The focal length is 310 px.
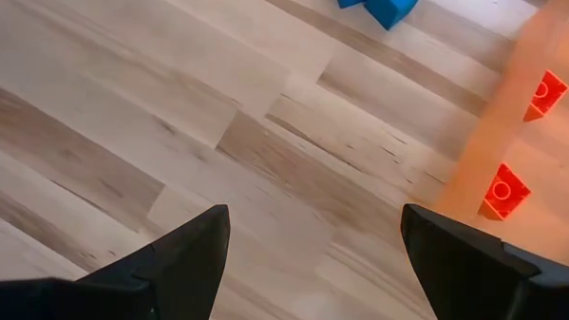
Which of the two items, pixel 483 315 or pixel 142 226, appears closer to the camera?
pixel 483 315

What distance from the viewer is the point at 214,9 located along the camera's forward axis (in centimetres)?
26.9

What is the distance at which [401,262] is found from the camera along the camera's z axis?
238mm

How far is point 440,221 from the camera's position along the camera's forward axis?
3.48 inches

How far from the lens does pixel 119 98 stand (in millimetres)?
259

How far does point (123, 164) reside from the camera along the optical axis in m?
0.25

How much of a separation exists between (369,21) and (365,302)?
231 mm

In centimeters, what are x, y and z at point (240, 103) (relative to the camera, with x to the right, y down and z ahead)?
(-3.6, -4.6, 25.7)

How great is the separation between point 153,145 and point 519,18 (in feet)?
1.08

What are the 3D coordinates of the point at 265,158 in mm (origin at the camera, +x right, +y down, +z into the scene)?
(-15, -1, 250)

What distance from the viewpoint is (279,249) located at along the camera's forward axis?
24.0 cm

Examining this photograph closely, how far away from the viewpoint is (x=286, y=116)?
0.26 m

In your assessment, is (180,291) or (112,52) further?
(112,52)

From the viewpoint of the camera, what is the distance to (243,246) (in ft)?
0.79

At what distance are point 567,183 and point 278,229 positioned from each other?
237 mm

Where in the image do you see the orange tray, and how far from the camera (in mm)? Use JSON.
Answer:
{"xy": [512, 135], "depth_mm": 189}

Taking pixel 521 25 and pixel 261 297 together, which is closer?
pixel 261 297

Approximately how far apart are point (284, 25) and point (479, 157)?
186mm
